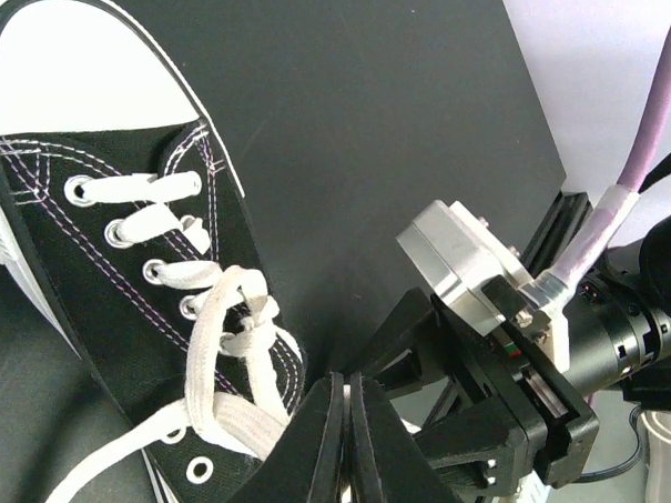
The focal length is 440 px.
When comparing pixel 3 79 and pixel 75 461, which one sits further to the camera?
pixel 75 461

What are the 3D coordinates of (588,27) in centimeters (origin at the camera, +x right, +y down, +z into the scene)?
(30.8, -27.3, 51.9)

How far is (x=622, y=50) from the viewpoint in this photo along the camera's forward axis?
1.684 ft

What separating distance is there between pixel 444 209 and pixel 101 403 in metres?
0.147

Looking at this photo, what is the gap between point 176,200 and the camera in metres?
0.159

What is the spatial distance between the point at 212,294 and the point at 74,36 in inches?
3.72

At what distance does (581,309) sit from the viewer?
19.7 centimetres

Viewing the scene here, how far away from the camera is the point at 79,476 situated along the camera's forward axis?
146mm

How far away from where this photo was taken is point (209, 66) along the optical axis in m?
0.218

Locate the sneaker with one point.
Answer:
(109, 271)

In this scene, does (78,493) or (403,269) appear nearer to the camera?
(78,493)

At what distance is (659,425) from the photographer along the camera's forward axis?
0.613 meters

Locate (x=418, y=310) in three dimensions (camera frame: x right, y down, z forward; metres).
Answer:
(0.040, 0.029, 0.212)

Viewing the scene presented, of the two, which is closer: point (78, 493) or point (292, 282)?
point (78, 493)

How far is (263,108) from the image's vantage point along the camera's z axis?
9.39 inches

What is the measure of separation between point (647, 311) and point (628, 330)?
12 millimetres

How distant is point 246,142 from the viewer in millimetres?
227

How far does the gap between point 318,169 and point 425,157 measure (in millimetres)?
119
